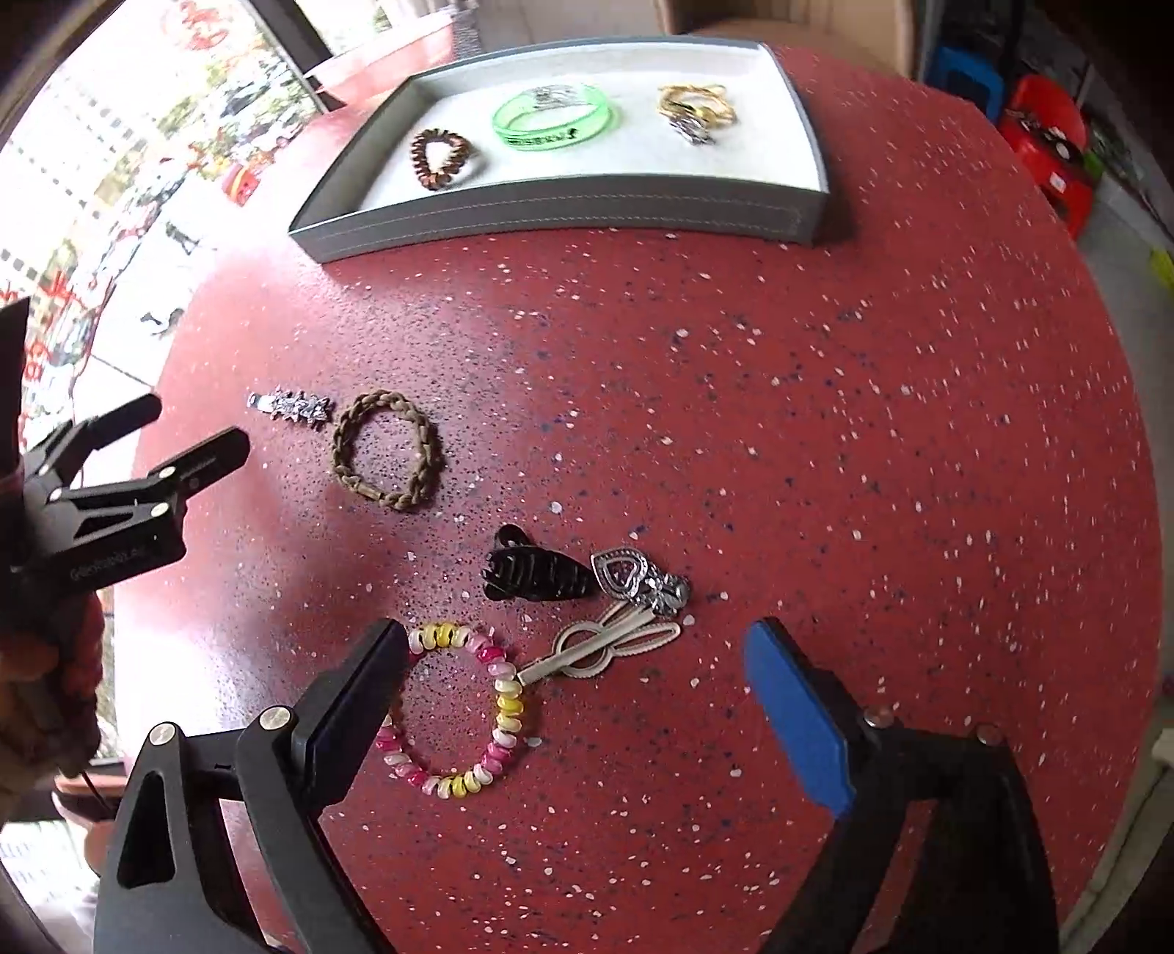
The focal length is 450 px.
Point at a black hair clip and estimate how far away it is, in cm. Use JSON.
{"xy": [527, 571], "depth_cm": 16.2}
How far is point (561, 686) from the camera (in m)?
0.155
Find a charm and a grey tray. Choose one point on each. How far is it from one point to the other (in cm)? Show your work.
Charm: pixel (625, 574), depth ~ 15.6 cm
Grey tray: pixel (723, 194), depth ~ 16.2 cm
Difference across the image ~ 17.2 cm
Depth difference = 16.2 - 15.6 = 0.6 cm
Total distance = sqrt(difference across the image**2 + depth difference**2) = sqrt(17.2**2 + 0.6**2) = 17.2 cm
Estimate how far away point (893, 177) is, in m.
0.175
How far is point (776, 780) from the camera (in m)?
0.131
